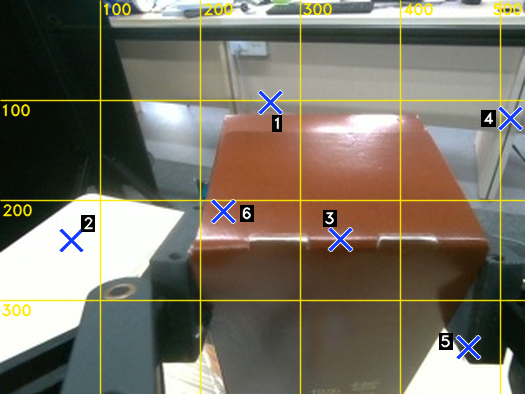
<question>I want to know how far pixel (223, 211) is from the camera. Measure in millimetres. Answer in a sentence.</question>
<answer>The z-distance from the camera to pixel (223, 211) is 73 mm.</answer>
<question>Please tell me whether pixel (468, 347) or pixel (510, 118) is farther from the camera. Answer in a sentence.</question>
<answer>For pixel (468, 347) versus pixel (510, 118), the deeper object is pixel (510, 118).</answer>
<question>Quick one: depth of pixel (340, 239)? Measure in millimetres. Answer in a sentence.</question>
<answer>Judging by eye, pixel (340, 239) is 65 mm from the camera.</answer>
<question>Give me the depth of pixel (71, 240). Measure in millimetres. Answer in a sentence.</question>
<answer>The distance from the camera to pixel (71, 240) is 561 mm.</answer>
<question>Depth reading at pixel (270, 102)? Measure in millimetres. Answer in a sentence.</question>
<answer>The distance between the camera and pixel (270, 102) comes out to 1624 mm.</answer>
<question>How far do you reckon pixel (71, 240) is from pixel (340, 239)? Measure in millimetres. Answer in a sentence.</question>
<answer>The segment joining pixel (71, 240) and pixel (340, 239) has a length of 584 mm.</answer>
